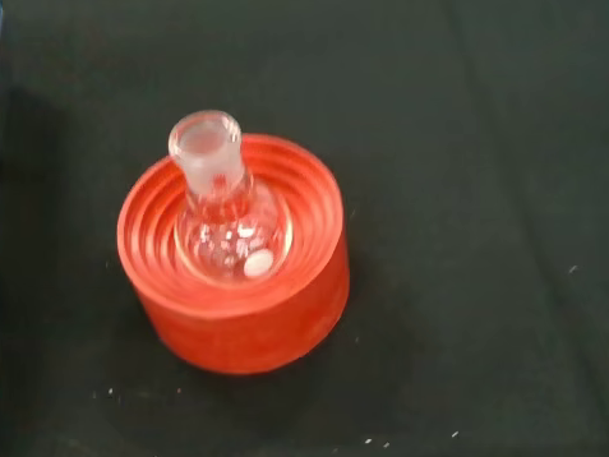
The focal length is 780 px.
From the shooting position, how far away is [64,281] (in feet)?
1.196

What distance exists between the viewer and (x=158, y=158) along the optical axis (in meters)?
0.408

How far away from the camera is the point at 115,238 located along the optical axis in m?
0.378

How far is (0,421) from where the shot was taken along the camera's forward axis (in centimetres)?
32.3

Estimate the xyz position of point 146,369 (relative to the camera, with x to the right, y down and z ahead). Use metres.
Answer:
(-0.068, 0.061, 0.333)

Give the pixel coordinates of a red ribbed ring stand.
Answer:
[235, 336]

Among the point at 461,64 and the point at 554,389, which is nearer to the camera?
the point at 554,389

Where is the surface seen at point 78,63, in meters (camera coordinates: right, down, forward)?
(-0.132, -0.097, 0.460)

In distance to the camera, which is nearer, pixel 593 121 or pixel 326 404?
pixel 326 404

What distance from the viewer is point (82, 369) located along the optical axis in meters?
0.335

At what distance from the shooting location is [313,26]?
46.2 cm

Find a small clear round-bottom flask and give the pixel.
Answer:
[221, 216]

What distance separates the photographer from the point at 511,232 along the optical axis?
361mm

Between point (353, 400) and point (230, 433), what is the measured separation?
0.051 m

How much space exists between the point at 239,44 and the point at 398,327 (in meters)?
0.209

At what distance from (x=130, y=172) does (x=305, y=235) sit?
124mm

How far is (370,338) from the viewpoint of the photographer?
1.092 feet

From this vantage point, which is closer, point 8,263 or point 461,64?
point 8,263
